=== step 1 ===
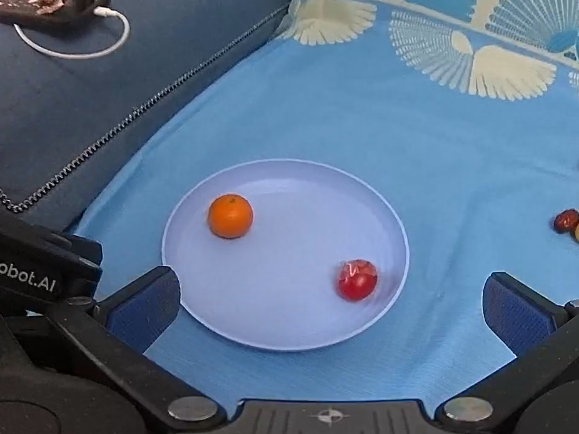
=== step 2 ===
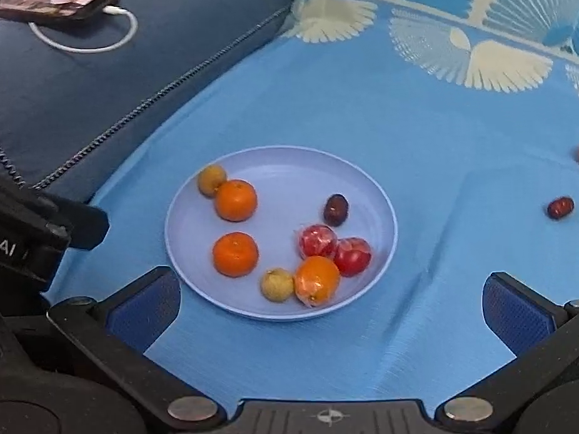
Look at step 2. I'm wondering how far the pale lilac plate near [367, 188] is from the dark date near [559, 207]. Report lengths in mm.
Just about 198 mm.
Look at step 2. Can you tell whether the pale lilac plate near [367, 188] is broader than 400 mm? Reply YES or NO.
NO
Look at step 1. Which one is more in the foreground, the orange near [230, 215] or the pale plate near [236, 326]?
The pale plate is the nearer one.
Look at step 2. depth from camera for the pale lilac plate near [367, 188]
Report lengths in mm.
The camera is 437 mm from the pale lilac plate near [367, 188].
